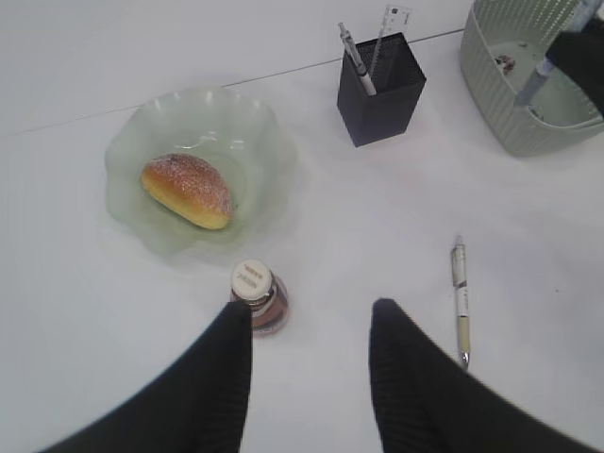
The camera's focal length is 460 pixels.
Query: How far left or right of the fingertips is the coffee at column 256, row 295?
Result: About 4.0 cm to the left.
Query: how far forward must the claw go to be level with the coffee at column 256, row 295
Result: 21.7 cm along the approach axis.
